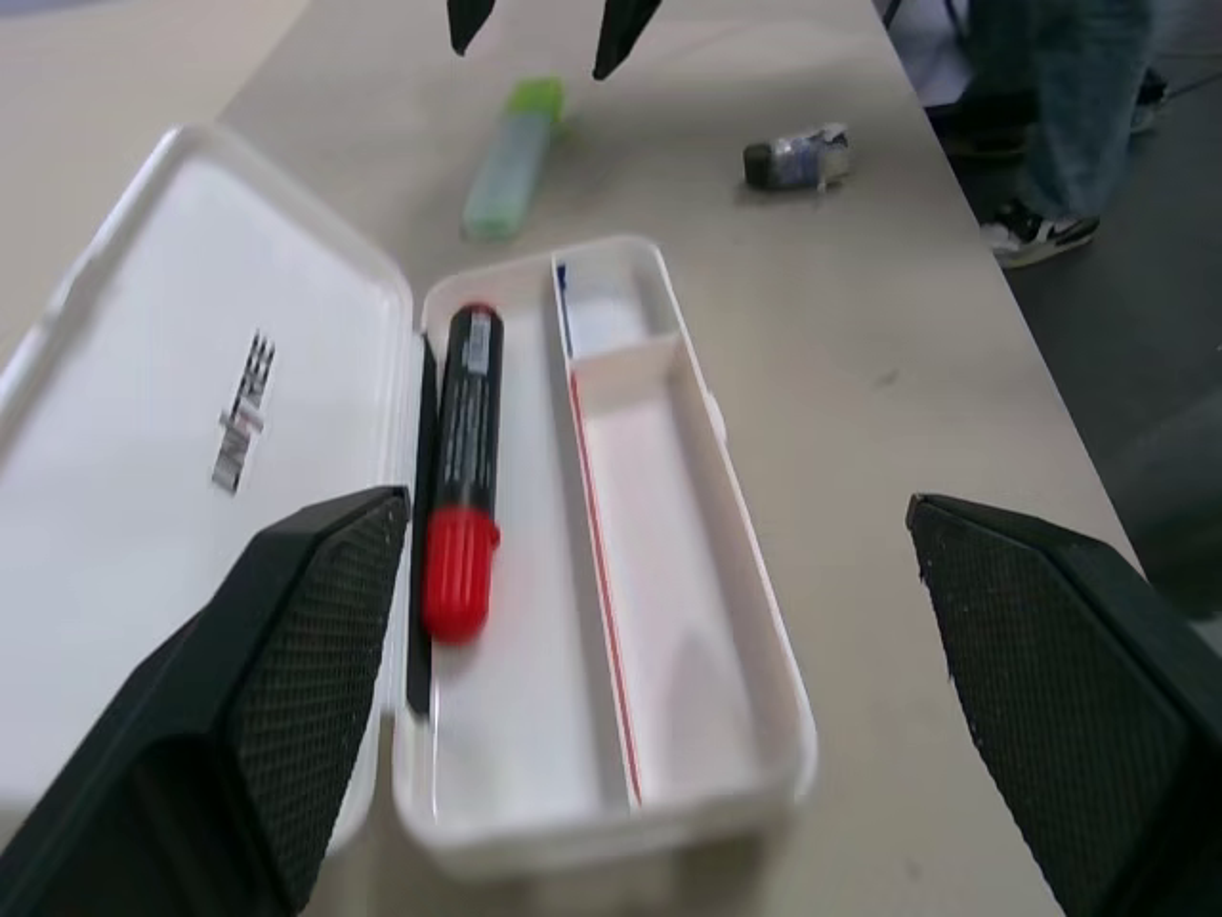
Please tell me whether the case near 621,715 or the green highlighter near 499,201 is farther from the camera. The green highlighter
